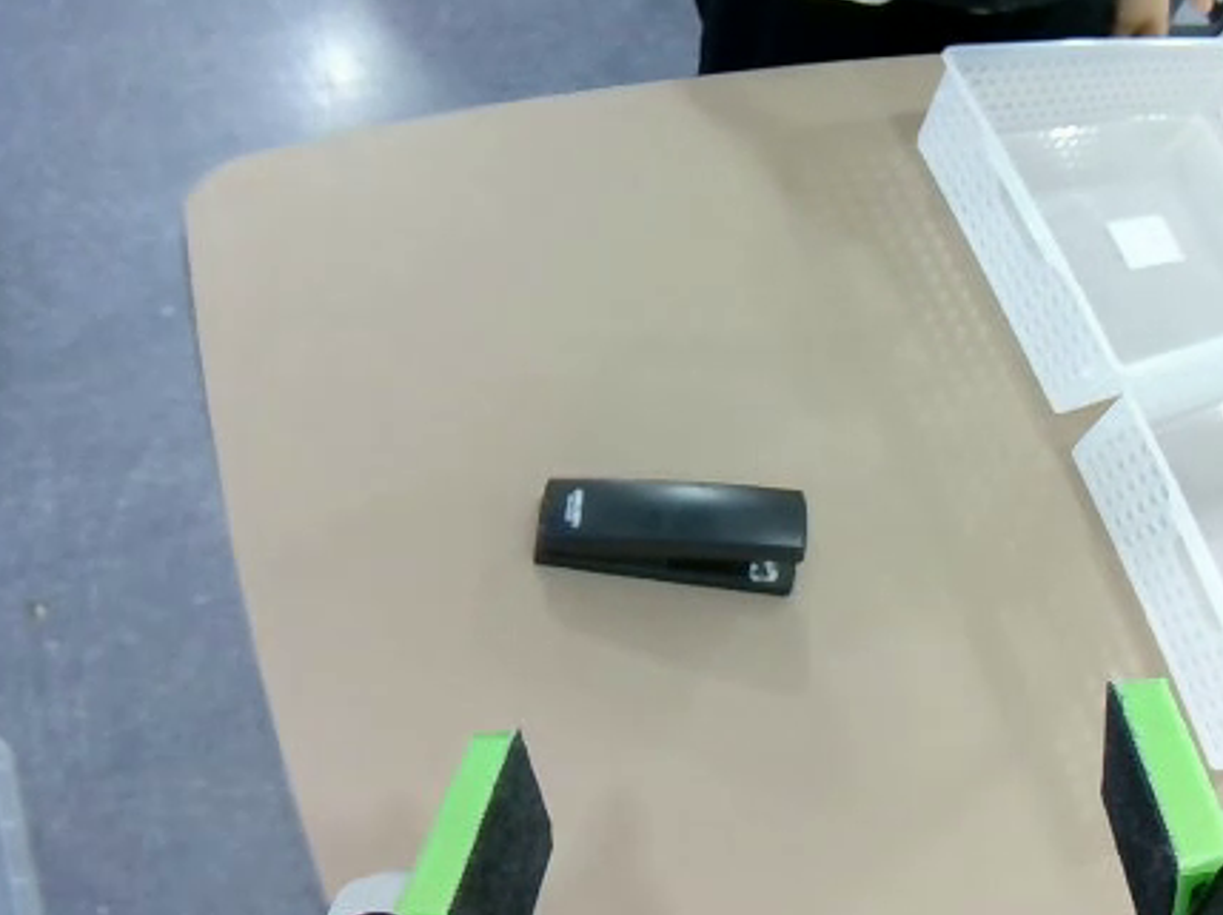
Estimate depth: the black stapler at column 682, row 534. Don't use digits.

Four hundred twenty-seven millimetres.

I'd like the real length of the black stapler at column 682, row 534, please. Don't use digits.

One hundred thirteen millimetres.

